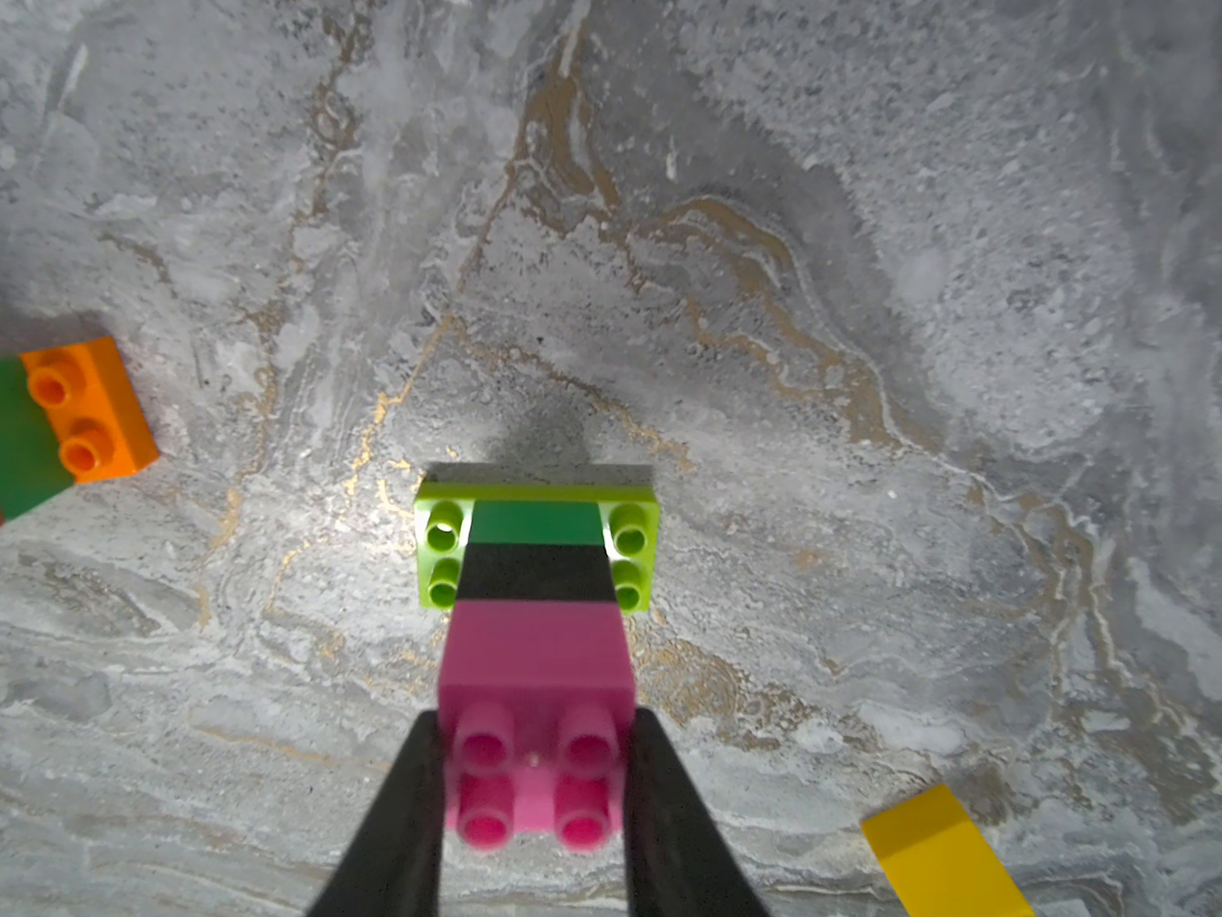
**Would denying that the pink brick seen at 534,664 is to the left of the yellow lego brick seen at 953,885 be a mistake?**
yes

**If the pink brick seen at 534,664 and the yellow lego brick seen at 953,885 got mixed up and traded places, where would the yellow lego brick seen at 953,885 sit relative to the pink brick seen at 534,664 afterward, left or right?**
left

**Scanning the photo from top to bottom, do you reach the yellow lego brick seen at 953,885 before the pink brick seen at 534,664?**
no

